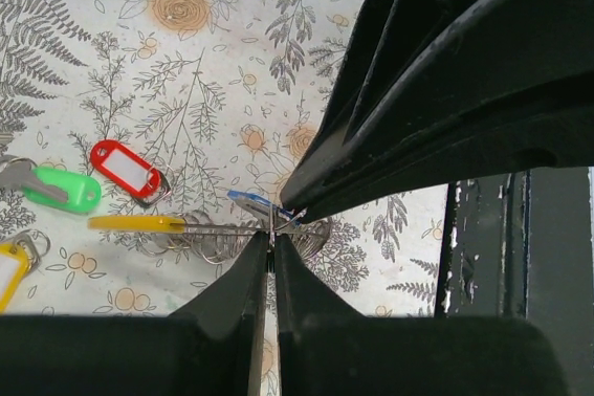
From the viewpoint of someone standing in front of the camera but facing away from the lens, on which side, left or right, does the yellow tag at pixel (5,264) sit relative to the red tag at pixel (112,159)?
left
If you pan a magnifier downward starting at the photo's top edge, which of the red tag at pixel (112,159) or the yellow tag at pixel (5,264) does it pass over first?
the red tag
Suppose the image is rotated so its right edge becomes the top edge. Would the yellow tag at pixel (5,264) be below or above the red tag at pixel (112,159)?
below
Measuring x from the photo's centre, increasing to the right, is the bright green tag at pixel (84,191)'s horizontal error positive or negative?
negative
